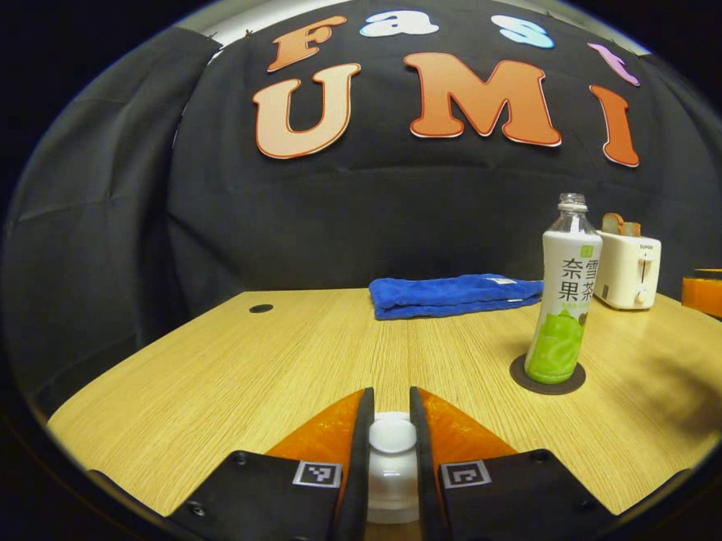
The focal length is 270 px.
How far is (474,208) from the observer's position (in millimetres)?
561

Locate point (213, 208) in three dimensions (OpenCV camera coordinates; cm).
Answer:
(-46.1, -22.1, 70.5)

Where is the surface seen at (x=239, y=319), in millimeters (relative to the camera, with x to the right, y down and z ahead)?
(-279, 120, 540)

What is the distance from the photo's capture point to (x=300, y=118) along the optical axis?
0.602 m

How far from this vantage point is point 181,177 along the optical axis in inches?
26.62

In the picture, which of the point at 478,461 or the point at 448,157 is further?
the point at 448,157

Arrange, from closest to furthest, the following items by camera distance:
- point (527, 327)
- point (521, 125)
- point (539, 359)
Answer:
1. point (539, 359)
2. point (527, 327)
3. point (521, 125)

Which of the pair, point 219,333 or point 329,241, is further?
point 329,241

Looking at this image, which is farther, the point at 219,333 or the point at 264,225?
the point at 264,225

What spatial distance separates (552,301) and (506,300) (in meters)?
0.284

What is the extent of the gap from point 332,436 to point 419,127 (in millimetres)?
665

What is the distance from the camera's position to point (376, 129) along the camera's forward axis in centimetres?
56.2

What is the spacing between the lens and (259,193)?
0.673 m

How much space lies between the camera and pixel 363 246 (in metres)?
0.652

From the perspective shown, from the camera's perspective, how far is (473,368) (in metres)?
0.291

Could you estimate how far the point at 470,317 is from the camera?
1.478 feet

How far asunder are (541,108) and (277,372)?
84.4cm

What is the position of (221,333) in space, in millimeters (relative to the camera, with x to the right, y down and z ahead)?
(-284, 139, 462)

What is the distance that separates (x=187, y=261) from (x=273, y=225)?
363 mm

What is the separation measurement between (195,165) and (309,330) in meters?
0.719

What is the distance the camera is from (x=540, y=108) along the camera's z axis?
412mm

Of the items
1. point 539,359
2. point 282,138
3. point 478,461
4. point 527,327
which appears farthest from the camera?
point 282,138

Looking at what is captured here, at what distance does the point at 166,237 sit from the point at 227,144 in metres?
0.394
